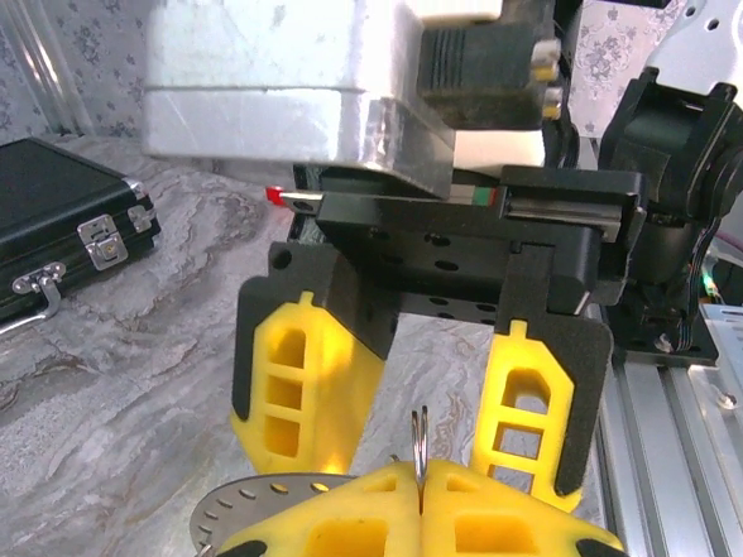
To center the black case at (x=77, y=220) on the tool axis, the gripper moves 258 millimetres left and 32 millimetres down.
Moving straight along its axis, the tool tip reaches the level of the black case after 292 millimetres.
